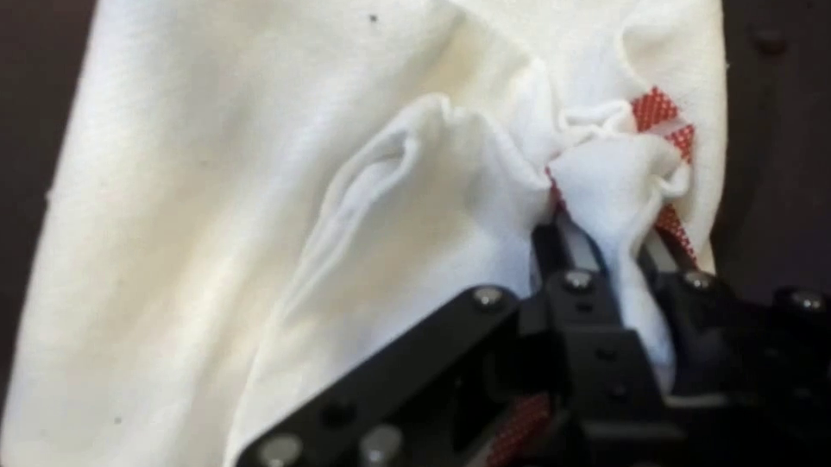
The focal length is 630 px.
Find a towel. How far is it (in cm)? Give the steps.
Pixel: (406, 48)
Opposite edges: (53, 181), (721, 181)
Span in pixels = 721 - 53 = 668 px
True span ≈ 18.3 cm
Distance from the camera = focal length × true span / span in pixels = 630 × 18.3 / 668 = 17.3 cm
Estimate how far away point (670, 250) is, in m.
0.151
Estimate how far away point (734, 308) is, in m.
0.121
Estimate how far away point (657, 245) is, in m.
0.148
